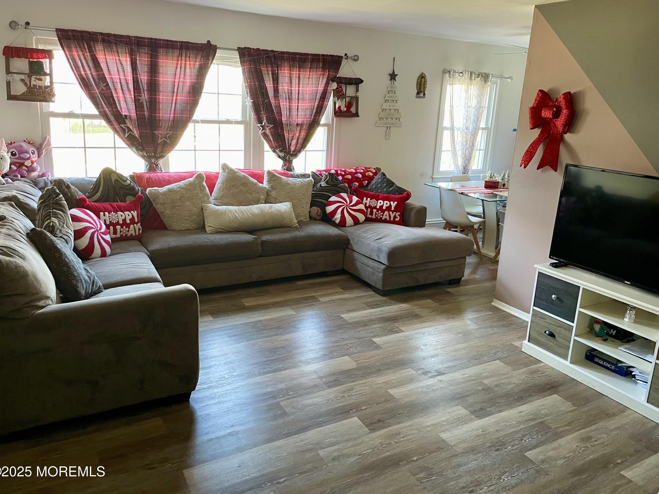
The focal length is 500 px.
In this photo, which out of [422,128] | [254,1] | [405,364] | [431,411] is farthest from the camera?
[422,128]

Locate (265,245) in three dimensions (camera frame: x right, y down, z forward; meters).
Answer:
(-0.53, -0.01, 4.19)

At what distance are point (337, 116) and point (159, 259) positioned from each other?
2.71 meters

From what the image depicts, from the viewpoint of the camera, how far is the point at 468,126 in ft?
21.4

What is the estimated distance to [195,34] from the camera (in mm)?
4626

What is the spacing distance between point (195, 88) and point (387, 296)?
2.59 meters

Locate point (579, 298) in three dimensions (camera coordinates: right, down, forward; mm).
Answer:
(1460, 299, 2939)

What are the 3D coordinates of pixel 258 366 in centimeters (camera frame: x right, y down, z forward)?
(-42, 70, 297)

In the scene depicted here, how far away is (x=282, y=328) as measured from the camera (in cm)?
349

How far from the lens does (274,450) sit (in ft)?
7.38

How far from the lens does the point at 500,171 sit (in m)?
7.17

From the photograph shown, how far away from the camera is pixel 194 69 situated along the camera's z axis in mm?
4618

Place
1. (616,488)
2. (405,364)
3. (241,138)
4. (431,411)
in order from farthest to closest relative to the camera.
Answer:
(241,138), (405,364), (431,411), (616,488)

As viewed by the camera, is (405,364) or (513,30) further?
(513,30)

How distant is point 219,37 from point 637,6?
3.40m

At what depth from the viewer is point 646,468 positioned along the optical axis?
2.26 meters

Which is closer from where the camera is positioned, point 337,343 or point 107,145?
point 337,343

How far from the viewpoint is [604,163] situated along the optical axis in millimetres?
3146

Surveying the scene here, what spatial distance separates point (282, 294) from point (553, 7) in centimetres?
285

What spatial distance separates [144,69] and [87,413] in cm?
318

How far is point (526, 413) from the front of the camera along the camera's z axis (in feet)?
8.63

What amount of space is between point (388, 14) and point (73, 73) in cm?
280

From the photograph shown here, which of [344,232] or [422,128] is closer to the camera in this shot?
[344,232]
